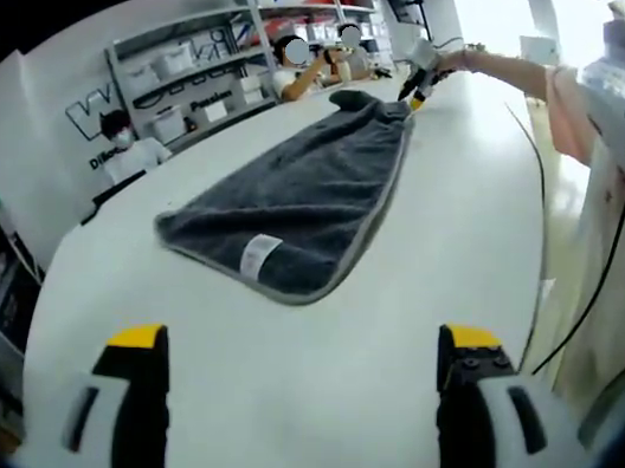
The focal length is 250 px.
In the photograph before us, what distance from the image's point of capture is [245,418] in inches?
5.30

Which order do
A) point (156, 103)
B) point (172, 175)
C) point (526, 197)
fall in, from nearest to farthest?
point (526, 197) < point (172, 175) < point (156, 103)

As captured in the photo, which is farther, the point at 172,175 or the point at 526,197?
the point at 172,175

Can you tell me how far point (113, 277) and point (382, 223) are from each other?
428 millimetres

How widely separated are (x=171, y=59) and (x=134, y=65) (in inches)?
32.26

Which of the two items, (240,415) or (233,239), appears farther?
(233,239)

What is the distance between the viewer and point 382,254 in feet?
0.747

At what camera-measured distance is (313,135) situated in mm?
501

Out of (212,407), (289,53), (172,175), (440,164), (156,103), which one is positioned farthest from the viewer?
(156,103)

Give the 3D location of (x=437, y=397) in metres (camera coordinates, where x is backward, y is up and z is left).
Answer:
(-0.117, -0.105, -0.077)

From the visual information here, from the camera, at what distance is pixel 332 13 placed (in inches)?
116.25

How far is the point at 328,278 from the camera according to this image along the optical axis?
0.700 ft

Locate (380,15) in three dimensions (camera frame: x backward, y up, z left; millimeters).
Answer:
(-3420, 4338, -1383)

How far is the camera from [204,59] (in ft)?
7.951

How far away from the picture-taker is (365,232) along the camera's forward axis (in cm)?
24.4

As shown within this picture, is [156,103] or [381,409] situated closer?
[381,409]

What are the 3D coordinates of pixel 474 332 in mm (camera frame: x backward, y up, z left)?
(-87, -45, -70)

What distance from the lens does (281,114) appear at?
984mm

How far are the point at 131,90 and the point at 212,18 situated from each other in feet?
4.259

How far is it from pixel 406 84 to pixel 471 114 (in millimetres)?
197

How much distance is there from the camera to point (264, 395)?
0.488 feet

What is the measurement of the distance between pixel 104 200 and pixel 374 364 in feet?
4.143

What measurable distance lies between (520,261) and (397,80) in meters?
1.273
